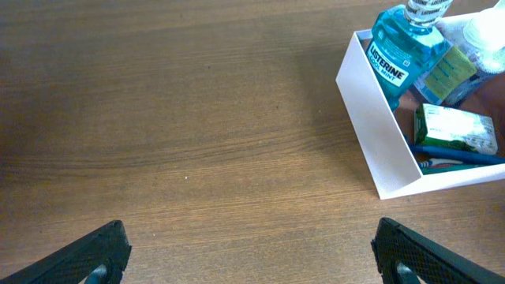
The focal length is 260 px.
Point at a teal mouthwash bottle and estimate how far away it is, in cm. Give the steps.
Location: (409, 46)
Edge pixels: (379, 16), (433, 65)
Size in pixels = sqrt((433 - 379)^2 + (65 - 16)^2) = 73 px
True size ≈ 7.6 cm
Distance from the camera = focal length * true size / size in pixels = 260 * 7.6 / 73 = 27.1 cm
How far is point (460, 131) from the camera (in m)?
0.316
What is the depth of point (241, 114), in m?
0.377
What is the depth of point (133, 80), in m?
0.413
